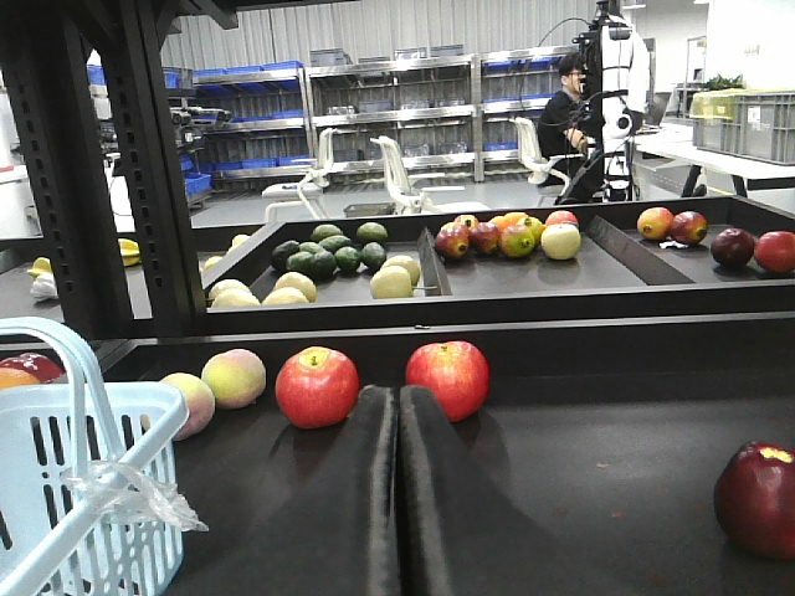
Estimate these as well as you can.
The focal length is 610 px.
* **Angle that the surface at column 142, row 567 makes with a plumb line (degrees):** 3
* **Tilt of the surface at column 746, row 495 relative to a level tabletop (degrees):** 67
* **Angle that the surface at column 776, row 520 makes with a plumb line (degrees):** 13
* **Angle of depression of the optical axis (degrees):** 18
